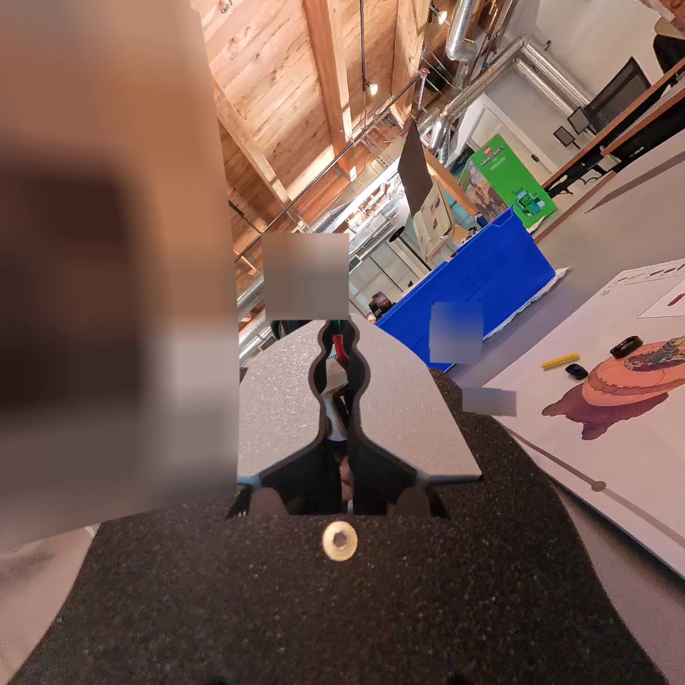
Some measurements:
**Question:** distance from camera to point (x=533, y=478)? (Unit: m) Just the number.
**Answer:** 0.06

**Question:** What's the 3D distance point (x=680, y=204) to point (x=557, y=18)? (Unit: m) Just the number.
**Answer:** 6.05

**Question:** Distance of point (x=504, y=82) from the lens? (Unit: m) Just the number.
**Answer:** 4.62

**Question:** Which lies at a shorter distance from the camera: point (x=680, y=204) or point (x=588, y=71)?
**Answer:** point (x=680, y=204)

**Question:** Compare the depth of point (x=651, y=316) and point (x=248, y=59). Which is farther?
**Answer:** point (x=248, y=59)

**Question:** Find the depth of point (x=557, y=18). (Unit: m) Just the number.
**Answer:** 3.82

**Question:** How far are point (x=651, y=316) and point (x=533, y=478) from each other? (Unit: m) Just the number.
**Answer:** 0.19

